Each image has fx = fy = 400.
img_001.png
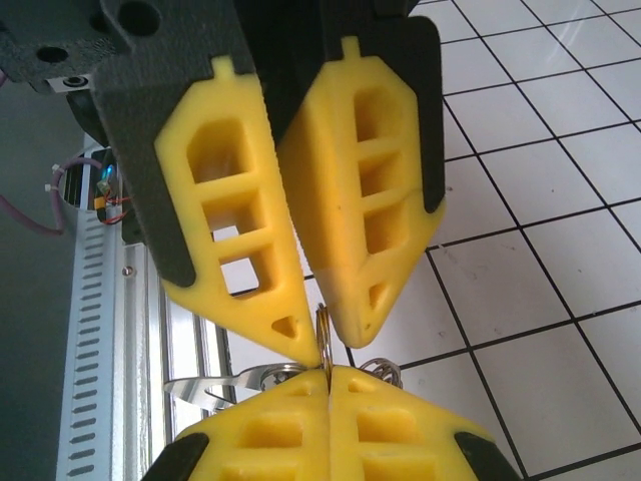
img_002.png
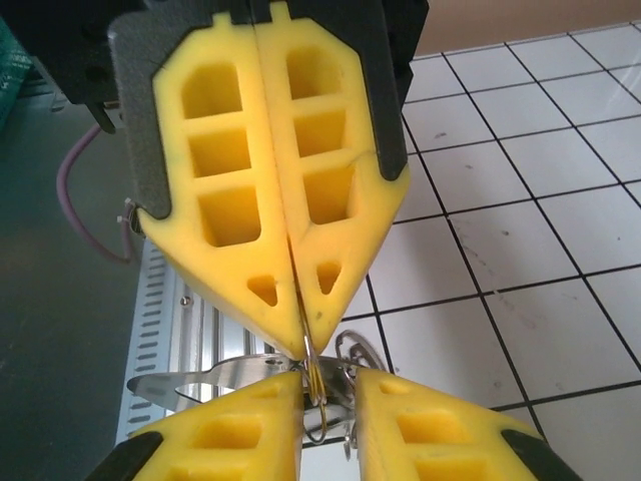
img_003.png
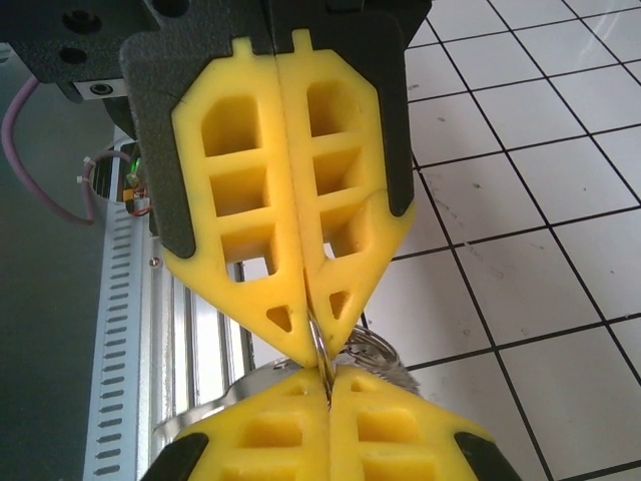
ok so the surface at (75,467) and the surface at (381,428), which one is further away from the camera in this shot surface at (75,467)
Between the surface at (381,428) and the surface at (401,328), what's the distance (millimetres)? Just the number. 278
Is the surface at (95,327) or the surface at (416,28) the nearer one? surface at (416,28)
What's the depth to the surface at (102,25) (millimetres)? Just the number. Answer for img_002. 88
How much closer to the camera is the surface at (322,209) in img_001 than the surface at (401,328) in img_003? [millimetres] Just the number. 249
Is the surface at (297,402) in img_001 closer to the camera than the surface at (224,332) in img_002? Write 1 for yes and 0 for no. 1
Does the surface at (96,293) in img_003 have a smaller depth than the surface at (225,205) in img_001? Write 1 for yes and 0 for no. 0
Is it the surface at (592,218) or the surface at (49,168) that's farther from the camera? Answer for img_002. surface at (49,168)
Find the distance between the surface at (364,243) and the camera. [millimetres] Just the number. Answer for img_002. 77
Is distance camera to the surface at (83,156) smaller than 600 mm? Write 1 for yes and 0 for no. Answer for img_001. 1
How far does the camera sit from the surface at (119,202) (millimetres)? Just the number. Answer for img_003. 422
